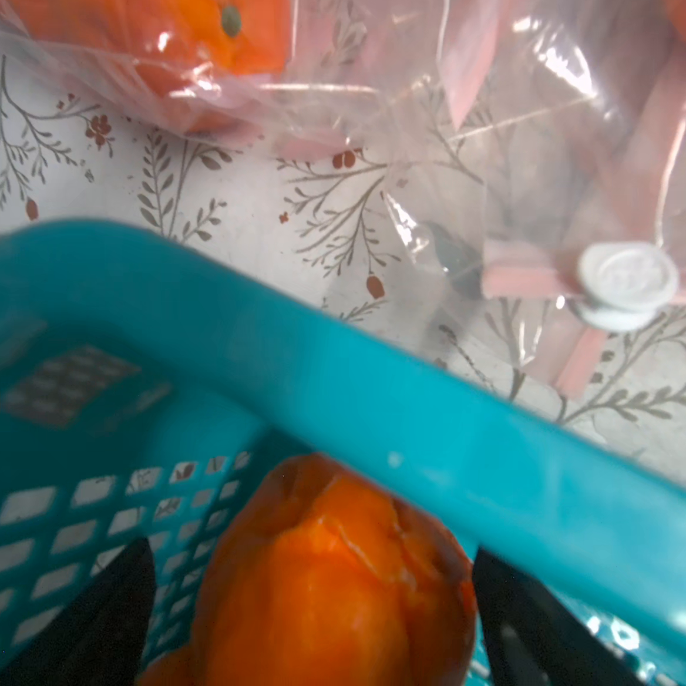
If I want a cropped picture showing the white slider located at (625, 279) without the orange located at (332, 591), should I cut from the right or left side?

left

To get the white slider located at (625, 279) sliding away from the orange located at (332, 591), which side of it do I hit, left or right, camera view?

left

